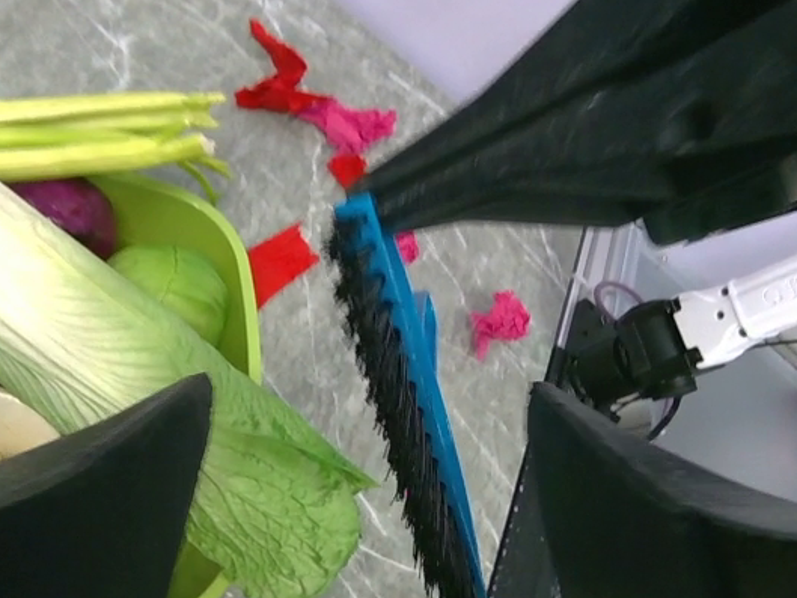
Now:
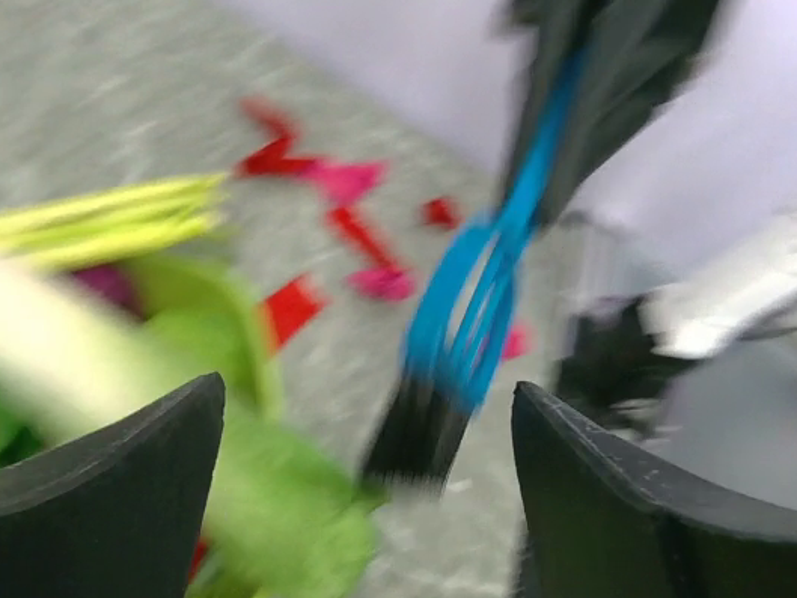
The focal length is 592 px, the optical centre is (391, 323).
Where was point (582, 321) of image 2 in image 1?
[588, 307]
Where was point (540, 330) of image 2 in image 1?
[543, 312]
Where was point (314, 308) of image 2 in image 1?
[307, 261]
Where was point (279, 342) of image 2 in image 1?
[267, 294]
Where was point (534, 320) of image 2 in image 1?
[538, 301]
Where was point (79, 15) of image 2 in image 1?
out of view
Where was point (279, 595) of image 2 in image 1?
[247, 581]
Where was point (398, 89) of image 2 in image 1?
[419, 36]
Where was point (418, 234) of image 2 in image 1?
hidden
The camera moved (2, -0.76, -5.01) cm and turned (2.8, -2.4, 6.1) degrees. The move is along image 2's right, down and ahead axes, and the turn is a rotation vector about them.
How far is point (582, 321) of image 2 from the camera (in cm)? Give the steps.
Match in image 1: (588, 307)
Lens distortion: small
With the camera's turn undone = (588, 307) rotated by (-2.8, 2.4, -6.1) degrees = (614, 313)
Shift in x = 614 - 582 = 32 px
Pixels from centre = 614 - 391 = 223 px
Depth = (focal length * move right - pixels from centre * move ahead) / shift = (592 * 2 - 223 * (-5.01)) / 32 = (1184 - (-1117.23)) / 32 = 2301.23 / 32 = 71.9 cm
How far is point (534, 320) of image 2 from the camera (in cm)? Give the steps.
Match in image 1: (538, 301)
Lens distortion: small
With the camera's turn undone = (538, 301) rotated by (-2.8, 2.4, -6.1) degrees = (563, 313)
Shift in x = 563 - 534 = 29 px
Pixels from centre = 563 - 391 = 172 px
Depth = (focal length * move right - pixels from centre * move ahead) / shift = (592 * 2 - 172 * (-5.01)) / 29 = (1184 - (-861.72)) / 29 = 2045.72 / 29 = 70.5 cm
